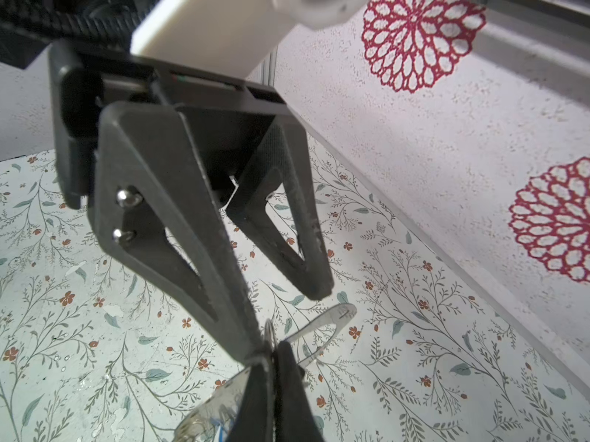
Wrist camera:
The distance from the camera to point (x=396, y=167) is 0.551 m.
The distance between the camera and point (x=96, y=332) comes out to 0.322 m.
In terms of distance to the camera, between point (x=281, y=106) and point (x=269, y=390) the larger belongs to point (x=281, y=106).
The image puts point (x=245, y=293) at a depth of 0.075 m.
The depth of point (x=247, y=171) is 0.130 m.
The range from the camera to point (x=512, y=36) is 0.343 m.
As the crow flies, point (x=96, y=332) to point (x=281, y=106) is 0.387 m.
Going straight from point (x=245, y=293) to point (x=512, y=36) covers 0.472 m.
